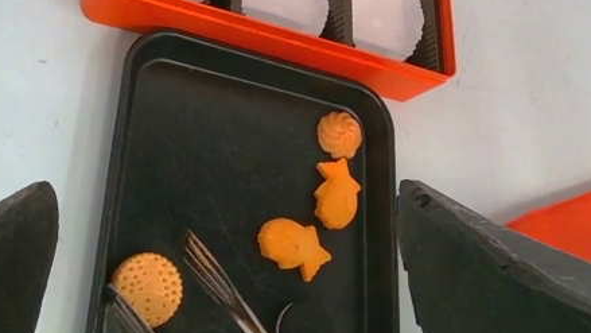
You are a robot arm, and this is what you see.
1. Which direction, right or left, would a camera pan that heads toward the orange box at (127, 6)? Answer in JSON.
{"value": "left"}
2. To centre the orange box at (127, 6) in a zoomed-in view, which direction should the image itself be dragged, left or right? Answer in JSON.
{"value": "right"}
